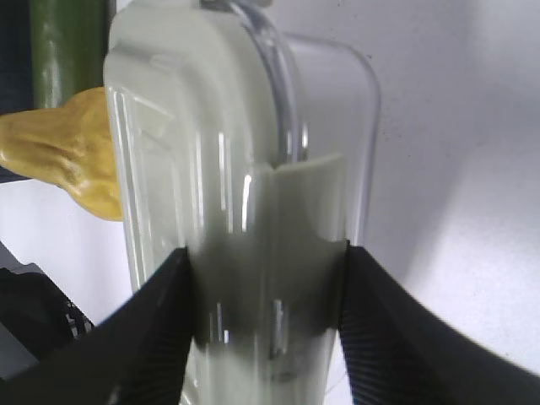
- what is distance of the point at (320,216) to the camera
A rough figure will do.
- 9cm
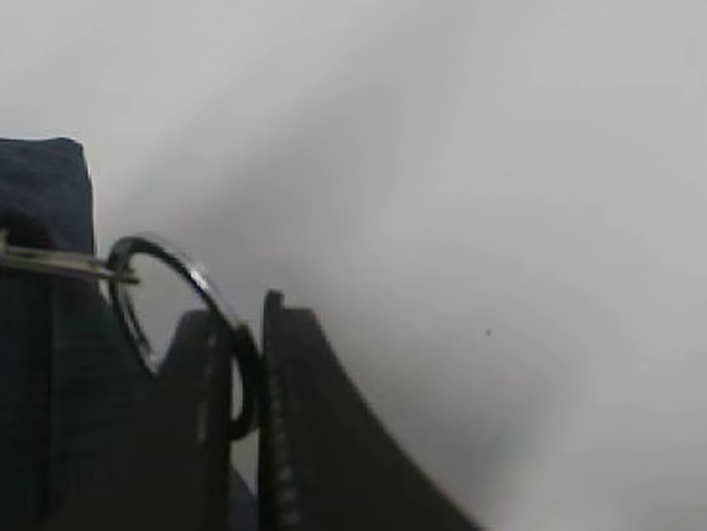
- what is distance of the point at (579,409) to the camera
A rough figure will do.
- 31cm
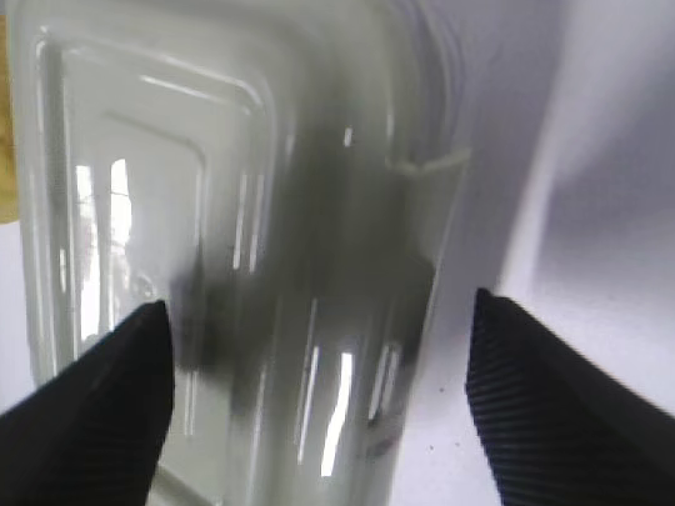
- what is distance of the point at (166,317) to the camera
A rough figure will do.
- 11cm
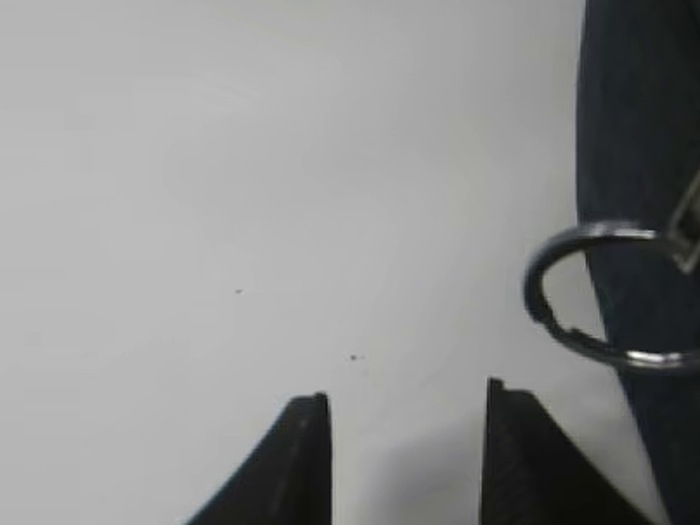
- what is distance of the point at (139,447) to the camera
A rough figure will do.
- 17cm
